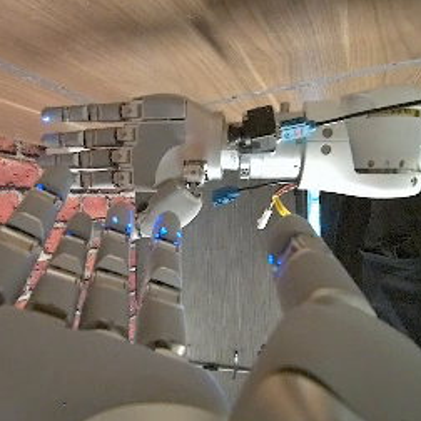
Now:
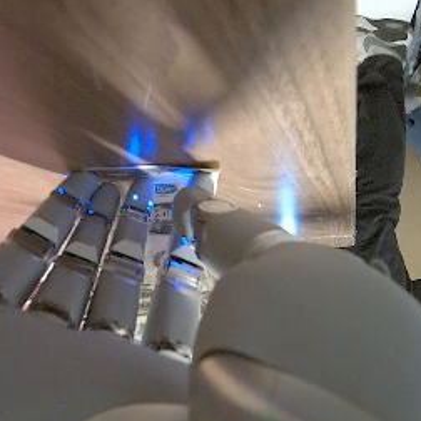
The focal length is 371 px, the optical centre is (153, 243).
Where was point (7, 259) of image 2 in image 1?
on the gripper
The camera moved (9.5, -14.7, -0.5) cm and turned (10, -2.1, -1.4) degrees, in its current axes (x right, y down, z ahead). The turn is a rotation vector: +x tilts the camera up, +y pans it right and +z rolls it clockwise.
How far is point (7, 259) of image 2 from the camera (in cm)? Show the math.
In image 1: it moves with the camera, so can't triangulate
Depth by eye ≈ 9.9 cm
